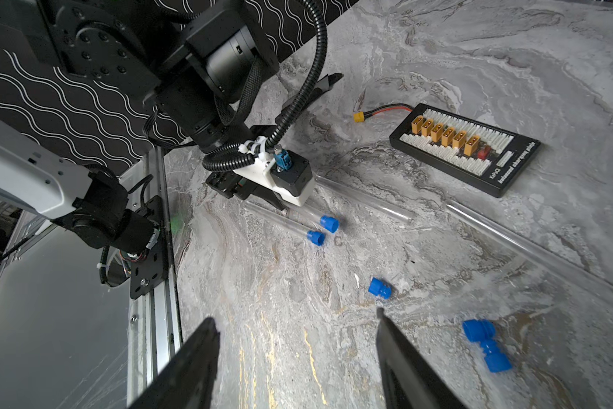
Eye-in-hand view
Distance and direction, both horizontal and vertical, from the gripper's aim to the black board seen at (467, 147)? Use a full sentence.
In the wrist camera view, aligning the jaws with the black board seen at (467, 147) takes a move of 19.0 cm right and 0.4 cm up.

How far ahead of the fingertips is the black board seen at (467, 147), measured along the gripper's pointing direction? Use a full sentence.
The axial distance from the jaws to the black board seen at (467, 147) is 21.6 cm.

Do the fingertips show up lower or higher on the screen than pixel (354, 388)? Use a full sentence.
In the image, the fingertips appear higher than pixel (354, 388).

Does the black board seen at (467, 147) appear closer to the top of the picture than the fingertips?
Yes.

